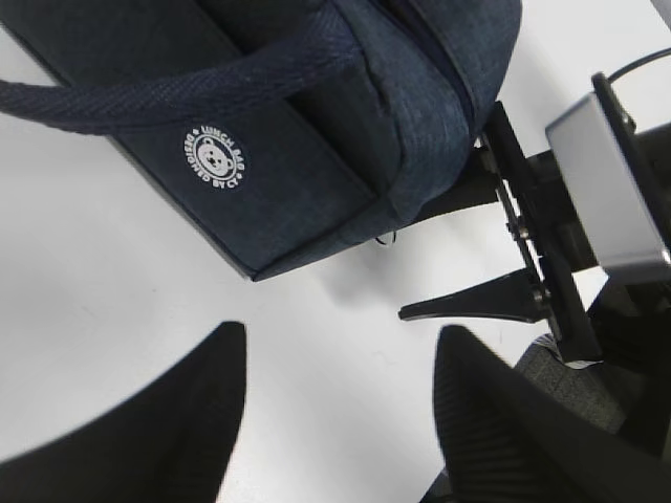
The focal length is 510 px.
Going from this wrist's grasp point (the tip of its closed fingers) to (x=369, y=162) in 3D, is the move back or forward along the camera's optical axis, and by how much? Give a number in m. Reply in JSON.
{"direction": "forward", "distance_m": 0.078}

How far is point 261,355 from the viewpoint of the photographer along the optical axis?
31.6 cm

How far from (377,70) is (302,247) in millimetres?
118

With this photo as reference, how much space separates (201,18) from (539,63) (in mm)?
392

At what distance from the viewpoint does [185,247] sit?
313 mm

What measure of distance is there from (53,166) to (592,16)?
1.780ft

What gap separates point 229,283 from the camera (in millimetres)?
318

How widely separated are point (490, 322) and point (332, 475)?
0.164 m

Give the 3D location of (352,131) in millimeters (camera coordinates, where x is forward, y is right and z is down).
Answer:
(189, 6, -38)

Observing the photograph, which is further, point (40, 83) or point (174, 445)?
point (40, 83)

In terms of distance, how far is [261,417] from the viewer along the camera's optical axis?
1.005ft

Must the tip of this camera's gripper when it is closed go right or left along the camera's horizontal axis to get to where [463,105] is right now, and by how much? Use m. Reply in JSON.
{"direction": "right", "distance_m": 0.047}

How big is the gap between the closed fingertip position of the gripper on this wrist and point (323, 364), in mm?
217

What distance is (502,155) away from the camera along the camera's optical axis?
0.256 m

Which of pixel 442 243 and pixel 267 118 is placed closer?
pixel 267 118

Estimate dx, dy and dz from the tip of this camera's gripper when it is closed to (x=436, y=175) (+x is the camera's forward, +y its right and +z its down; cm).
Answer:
(8.0, 3.7, -5.5)

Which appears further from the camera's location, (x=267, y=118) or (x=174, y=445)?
(x=267, y=118)

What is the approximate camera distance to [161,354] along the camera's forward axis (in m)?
0.292

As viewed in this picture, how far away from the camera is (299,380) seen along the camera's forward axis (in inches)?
12.65

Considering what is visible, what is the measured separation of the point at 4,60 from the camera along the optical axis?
29.7cm

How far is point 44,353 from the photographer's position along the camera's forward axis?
10.60 inches

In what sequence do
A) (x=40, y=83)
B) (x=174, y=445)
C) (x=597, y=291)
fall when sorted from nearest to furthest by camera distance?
1. (x=174, y=445)
2. (x=40, y=83)
3. (x=597, y=291)

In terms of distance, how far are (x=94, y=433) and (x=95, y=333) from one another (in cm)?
23.4

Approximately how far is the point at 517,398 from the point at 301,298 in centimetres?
25.6

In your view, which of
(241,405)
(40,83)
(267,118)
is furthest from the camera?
(40,83)

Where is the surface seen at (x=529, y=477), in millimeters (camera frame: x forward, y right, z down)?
(71, 26, 33)

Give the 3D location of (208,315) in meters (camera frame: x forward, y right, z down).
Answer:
(0.308, -0.076, 0.049)
